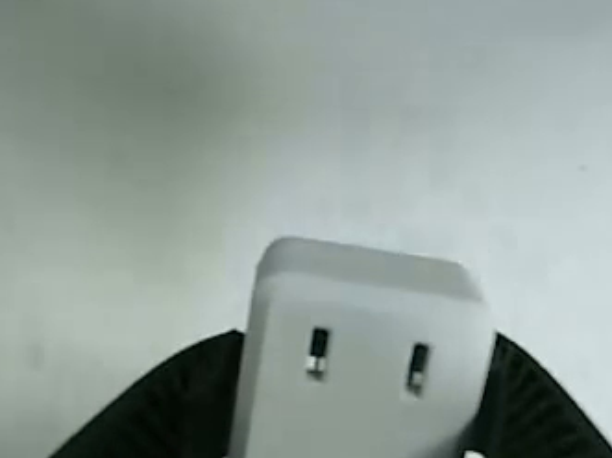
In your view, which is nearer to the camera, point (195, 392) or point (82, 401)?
point (195, 392)

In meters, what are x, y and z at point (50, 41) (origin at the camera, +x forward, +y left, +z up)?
(0.212, 0.063, 0.046)

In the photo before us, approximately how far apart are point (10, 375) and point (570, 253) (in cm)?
14.3

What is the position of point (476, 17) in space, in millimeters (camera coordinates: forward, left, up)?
(208, -42, 53)

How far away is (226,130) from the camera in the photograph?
0.210 m

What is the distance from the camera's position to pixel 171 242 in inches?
8.28

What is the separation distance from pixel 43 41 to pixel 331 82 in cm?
7.2

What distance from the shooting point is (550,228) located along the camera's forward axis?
8.14 inches

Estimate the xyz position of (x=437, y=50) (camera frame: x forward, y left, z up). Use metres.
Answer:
(0.208, -0.033, 0.045)

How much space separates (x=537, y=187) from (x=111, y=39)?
0.112 m

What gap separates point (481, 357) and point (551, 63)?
0.116 meters

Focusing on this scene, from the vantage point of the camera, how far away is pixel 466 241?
207 millimetres

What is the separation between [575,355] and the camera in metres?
0.206

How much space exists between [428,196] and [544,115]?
3.6cm

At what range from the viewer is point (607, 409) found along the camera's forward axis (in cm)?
20.6

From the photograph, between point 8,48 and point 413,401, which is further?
point 8,48

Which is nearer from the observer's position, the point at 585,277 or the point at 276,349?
the point at 276,349

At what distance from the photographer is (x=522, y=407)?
11.3 cm

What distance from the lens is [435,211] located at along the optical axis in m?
0.208

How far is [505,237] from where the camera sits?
20.7cm

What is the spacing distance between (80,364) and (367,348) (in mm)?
118
